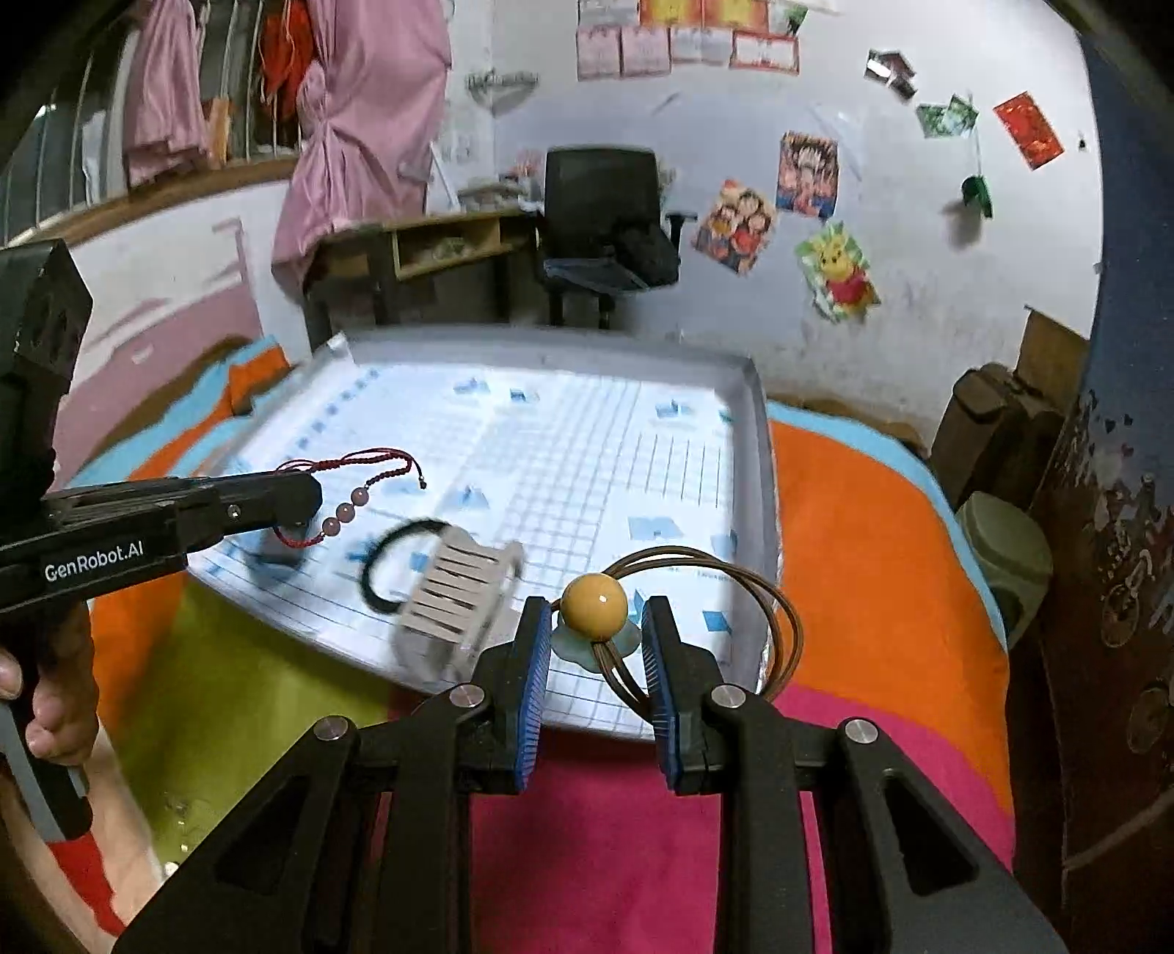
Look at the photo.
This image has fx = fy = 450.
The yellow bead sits 0.11 metres from the camera.
